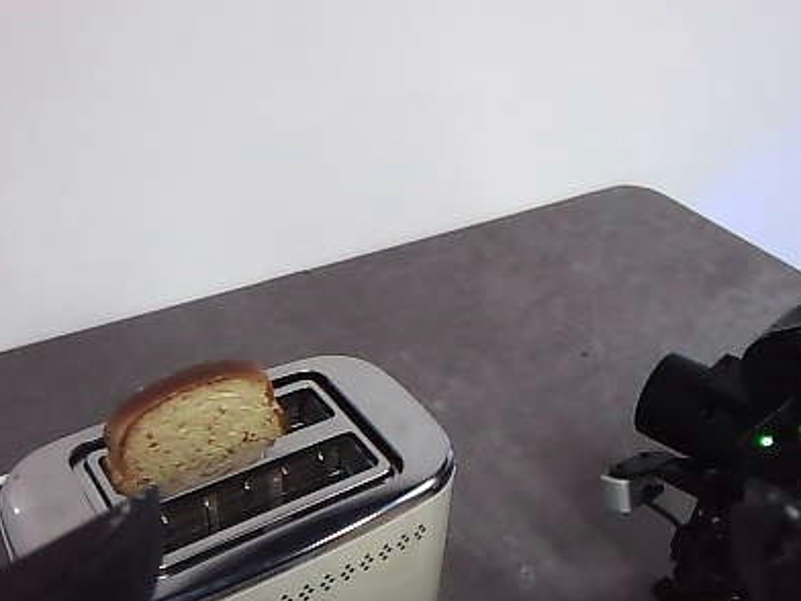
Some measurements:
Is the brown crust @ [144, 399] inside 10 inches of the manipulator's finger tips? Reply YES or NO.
NO
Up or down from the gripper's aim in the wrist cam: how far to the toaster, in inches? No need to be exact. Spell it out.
Down nine inches
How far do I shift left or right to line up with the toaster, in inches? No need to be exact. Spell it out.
Left three inches
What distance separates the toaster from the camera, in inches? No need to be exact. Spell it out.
Twenty inches
